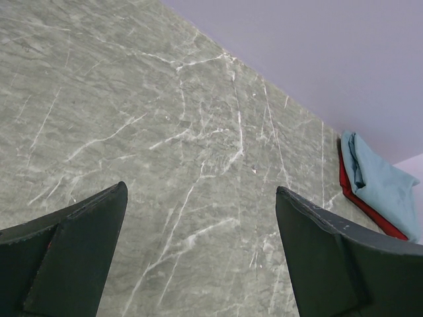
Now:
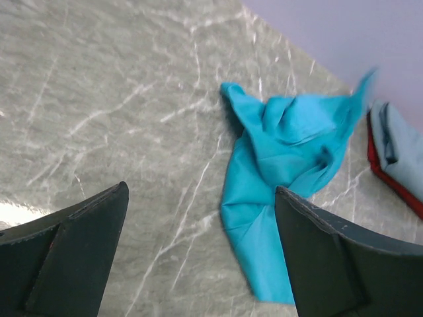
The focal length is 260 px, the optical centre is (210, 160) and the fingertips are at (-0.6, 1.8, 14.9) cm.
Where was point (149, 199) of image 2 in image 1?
[138, 218]
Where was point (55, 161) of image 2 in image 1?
[54, 183]
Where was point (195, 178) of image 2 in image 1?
[181, 200]
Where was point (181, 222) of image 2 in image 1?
[168, 240]
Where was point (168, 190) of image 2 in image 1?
[155, 211]
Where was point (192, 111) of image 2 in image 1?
[177, 140]
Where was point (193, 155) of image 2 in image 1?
[179, 179]
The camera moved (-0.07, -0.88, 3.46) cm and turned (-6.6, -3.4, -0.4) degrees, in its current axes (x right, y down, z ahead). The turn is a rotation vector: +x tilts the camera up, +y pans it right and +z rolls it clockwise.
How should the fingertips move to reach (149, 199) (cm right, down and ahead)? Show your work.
Match in image 1: (138, 218)
Lens distortion: small, but the parallax is too slight for a reliable depth
Depth by eye ≈ 27.0 cm
Right of the camera = (x - centre x) · depth / focal length = (149 - 210) · 27.0 / 260 = -6.3 cm
Down from the camera = (y - centre y) · depth / focal length = (199 - 160) · 27.0 / 260 = 4.0 cm
Offset = (right, down, depth) - fingertips = (-6.3, 4.0, 27.0) - (-0.6, 1.8, 14.9) = (-5.7, 2.2, 12.1) cm
Would closing now pinch that exact spot? no
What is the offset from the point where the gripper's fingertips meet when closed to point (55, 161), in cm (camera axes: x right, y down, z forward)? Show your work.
Match in image 1: (54, 183)
Lens distortion: small
Corrected for the turn = (54, 183) rotated by (6.6, 3.4, 0.4) degrees = (75, 152)
Parallax in x = 75 - 55 = 20 px
Pixels from centre = 75 - 210 = -135 px
Depth = (focal length · move right - pixels from centre · move ahead) / parallax = (260 · (-0.07) - (-135) · 3.46) / 20 = (-18.2 - (-467.1)) / 20 = 448.9 / 20 = 22.4 cm
Right of the camera = (x - centre x) · depth / focal length = (55 - 210) · 22.4 / 260 = -13.4 cm
Down from the camera = (y - centre y) · depth / focal length = (161 - 160) · 22.4 / 260 = 0.1 cm
Offset = (right, down, depth) - fingertips = (-13.4, 0.1, 22.4) - (-0.6, 1.8, 14.9) = (-12.8, -1.7, 7.5) cm
Would closing now pinch that exact spot? no
